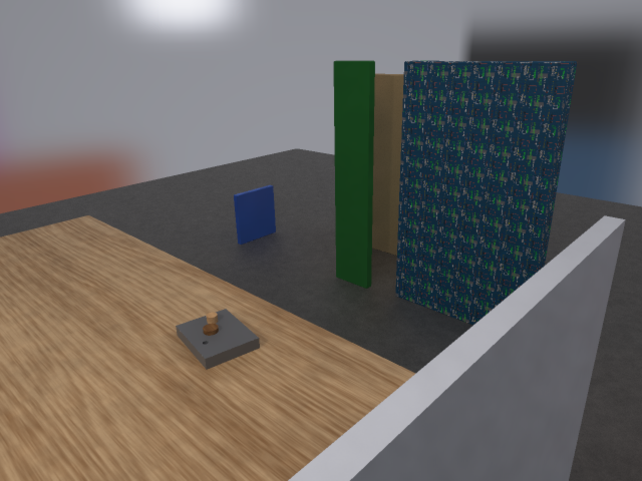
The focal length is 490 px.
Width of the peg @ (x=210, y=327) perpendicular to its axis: 3 centimetres
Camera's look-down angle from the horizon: 22°
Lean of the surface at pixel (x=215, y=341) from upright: 90°
